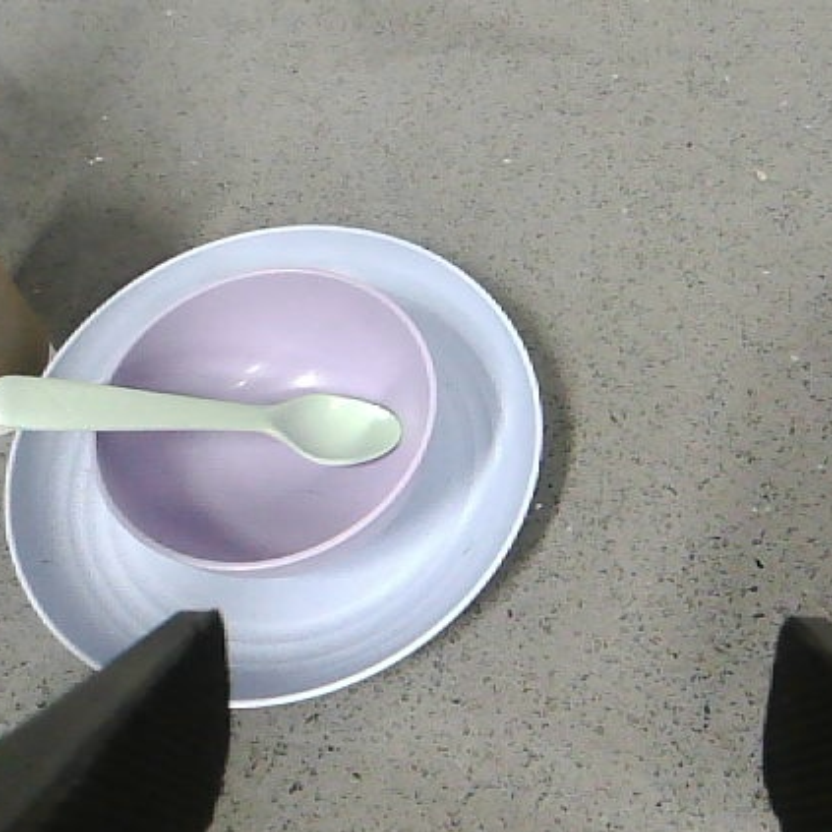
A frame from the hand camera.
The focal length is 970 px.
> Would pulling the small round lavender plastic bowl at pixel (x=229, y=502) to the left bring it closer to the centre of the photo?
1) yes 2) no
2
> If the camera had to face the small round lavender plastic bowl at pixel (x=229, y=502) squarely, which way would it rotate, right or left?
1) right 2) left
2
